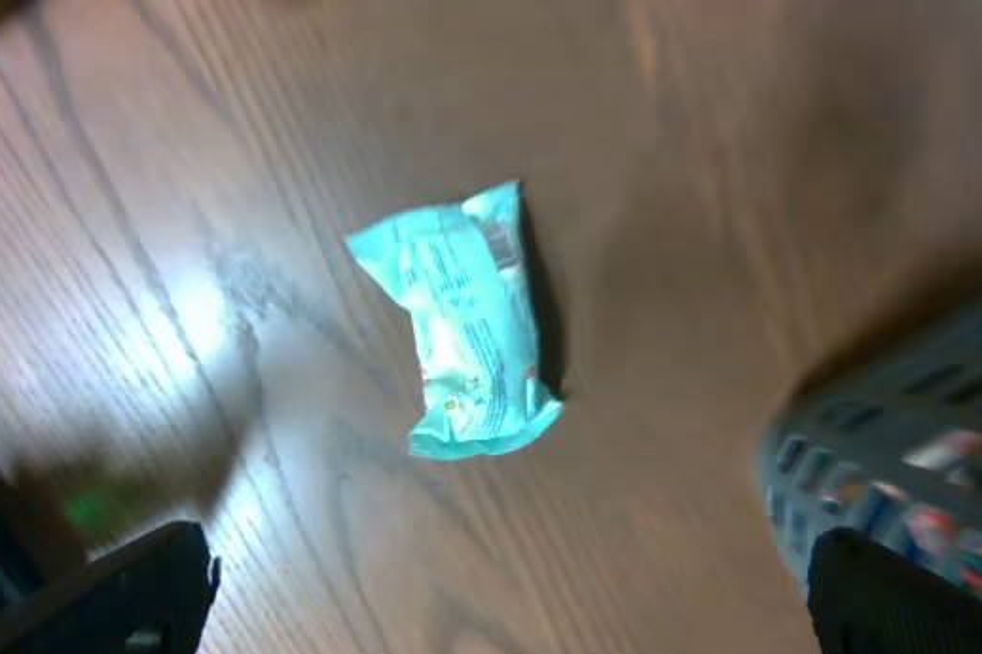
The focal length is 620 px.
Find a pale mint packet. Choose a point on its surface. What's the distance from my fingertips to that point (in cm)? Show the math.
Where the fingertips would meet: pixel (502, 560), depth ≈ 9.5 cm
Pale mint packet: pixel (438, 253), depth ≈ 26.4 cm
Forward = object depth − fingertip depth = 26.4 − 9.5 = 16.9 cm
Right of the fingertips ≈ -2.9 cm
Down from the fingertips ≈ -7.2 cm
Distance = √(forward² + right² + down²) = √(16.9² + (-2.9)² + (-7.2)²) = 18.6 cm
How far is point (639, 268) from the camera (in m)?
0.309
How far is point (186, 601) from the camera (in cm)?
9.1
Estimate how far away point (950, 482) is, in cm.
19.2
